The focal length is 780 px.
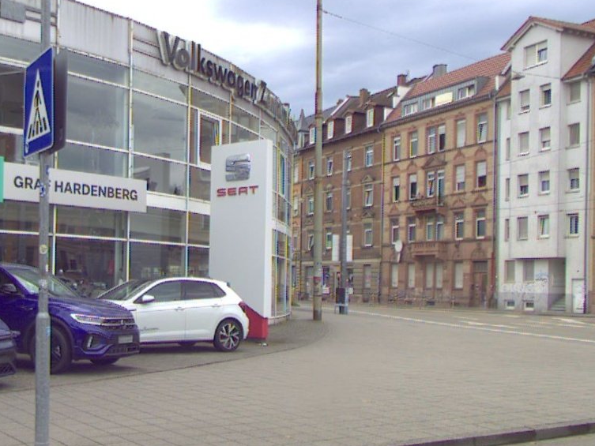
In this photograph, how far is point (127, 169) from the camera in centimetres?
2037

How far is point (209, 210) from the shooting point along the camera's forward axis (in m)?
19.3

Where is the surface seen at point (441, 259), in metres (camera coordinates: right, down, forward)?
(10.62, 2.76, 63.66)

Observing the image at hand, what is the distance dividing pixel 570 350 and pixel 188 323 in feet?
30.1

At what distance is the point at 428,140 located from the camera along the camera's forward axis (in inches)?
2615

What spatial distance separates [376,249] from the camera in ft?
231

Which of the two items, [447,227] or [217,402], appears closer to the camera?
[217,402]

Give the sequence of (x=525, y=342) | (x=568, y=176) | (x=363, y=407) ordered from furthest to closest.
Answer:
1. (x=568, y=176)
2. (x=525, y=342)
3. (x=363, y=407)

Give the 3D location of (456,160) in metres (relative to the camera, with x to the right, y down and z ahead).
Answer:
(11.54, -4.44, 63.37)

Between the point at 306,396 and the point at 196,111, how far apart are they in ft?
41.7

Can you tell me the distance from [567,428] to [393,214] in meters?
59.8

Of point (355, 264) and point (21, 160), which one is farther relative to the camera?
point (355, 264)

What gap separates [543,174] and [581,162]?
244 centimetres

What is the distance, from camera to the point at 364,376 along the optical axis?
11761 mm

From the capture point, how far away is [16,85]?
6167 millimetres

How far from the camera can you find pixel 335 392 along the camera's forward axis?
32.8 ft

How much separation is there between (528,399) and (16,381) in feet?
21.1

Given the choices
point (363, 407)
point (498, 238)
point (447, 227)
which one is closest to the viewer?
point (363, 407)

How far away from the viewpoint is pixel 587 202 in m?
53.3

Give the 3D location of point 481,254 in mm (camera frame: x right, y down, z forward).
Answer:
(12836, 2303, 60448)

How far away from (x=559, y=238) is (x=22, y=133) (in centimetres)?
5219

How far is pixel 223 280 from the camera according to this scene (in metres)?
15.8

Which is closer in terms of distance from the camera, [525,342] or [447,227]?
[525,342]
